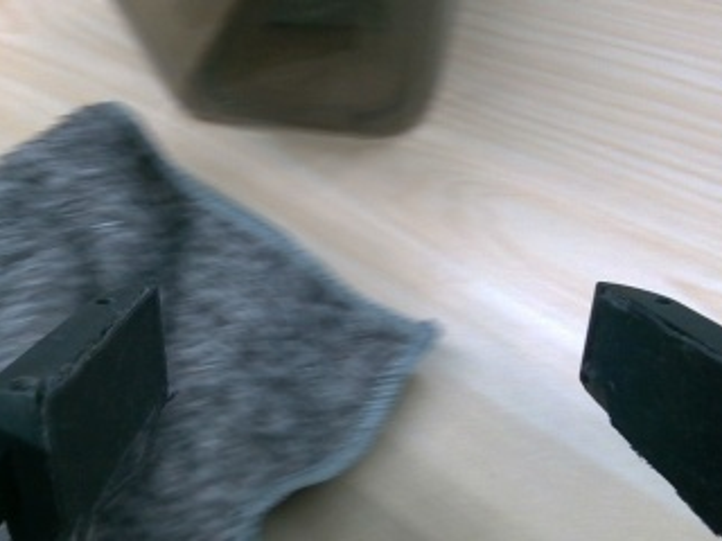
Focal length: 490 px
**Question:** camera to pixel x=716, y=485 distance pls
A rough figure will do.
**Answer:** 7 cm

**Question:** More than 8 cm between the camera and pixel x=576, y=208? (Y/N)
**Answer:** Y

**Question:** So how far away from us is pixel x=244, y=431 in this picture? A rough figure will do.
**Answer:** 14 cm

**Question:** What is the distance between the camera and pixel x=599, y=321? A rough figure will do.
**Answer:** 9 cm

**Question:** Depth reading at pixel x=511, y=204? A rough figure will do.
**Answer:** 19 cm

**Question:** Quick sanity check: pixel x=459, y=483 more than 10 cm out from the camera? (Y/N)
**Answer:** Y

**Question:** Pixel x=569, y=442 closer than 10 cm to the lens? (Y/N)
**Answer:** N

